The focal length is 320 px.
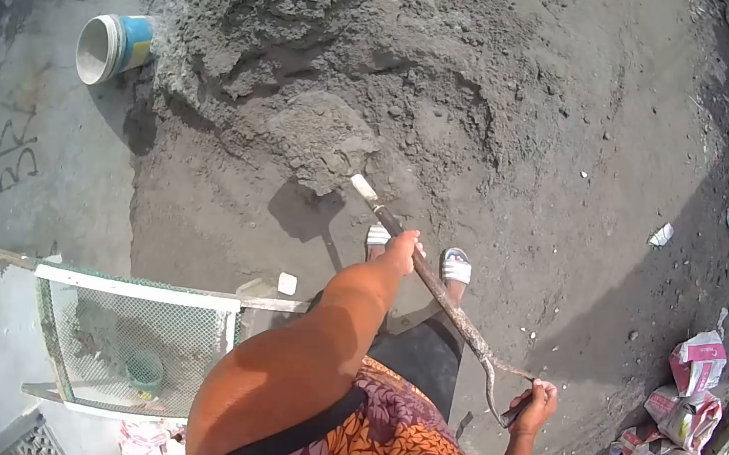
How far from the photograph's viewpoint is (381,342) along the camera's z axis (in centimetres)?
64.2

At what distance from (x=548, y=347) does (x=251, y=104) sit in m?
1.73

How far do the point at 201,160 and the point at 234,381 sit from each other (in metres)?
1.56

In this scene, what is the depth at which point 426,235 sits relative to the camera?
4.128 feet

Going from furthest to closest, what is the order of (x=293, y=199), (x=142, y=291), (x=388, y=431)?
(x=293, y=199), (x=142, y=291), (x=388, y=431)

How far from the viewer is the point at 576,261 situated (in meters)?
1.15

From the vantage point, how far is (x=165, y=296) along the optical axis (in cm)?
107.0

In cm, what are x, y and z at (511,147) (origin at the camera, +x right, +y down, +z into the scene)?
(57.4, -32.7, 112.2)

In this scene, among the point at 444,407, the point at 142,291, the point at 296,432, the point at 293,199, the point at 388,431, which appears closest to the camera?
the point at 296,432

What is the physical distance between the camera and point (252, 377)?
0.523 feet

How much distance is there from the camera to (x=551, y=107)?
3.607 feet

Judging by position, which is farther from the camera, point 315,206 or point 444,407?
point 315,206

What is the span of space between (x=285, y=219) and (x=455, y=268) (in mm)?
774

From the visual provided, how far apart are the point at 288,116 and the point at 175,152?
1156 millimetres

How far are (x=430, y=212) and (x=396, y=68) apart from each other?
576 millimetres

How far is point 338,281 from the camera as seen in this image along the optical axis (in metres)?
0.42

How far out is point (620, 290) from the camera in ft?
3.61

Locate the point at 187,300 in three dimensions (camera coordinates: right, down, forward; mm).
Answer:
(-725, 282, 1111)

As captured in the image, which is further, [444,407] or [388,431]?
[444,407]

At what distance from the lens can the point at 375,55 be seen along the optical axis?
101.4 centimetres

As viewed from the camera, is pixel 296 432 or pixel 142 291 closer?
pixel 296 432

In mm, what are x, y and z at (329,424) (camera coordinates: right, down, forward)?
(-23, 115, 158)

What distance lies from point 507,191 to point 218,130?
1.27 meters
